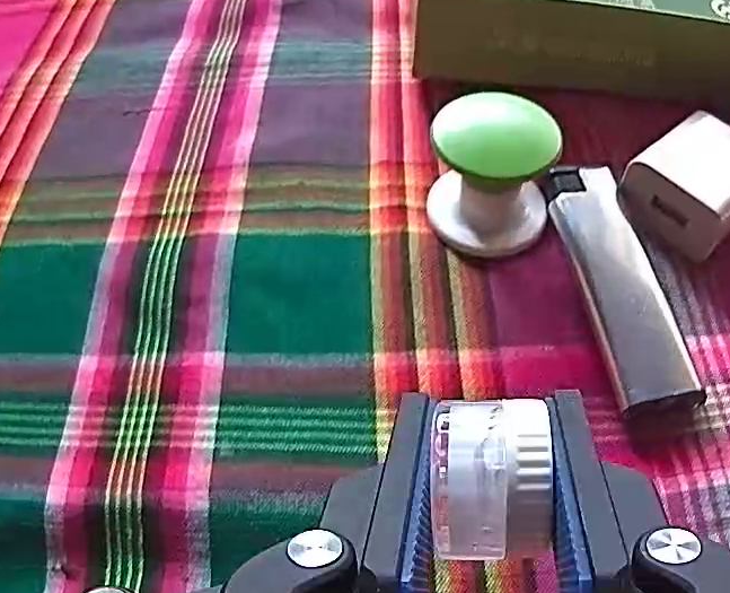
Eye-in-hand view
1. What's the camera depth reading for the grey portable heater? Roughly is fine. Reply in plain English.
I can't tell, because I don't see any grey portable heater.
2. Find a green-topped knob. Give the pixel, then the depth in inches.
(493, 174), 6 in
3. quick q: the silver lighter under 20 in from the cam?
Yes.
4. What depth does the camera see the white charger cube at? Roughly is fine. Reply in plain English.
I'd say 7 in.
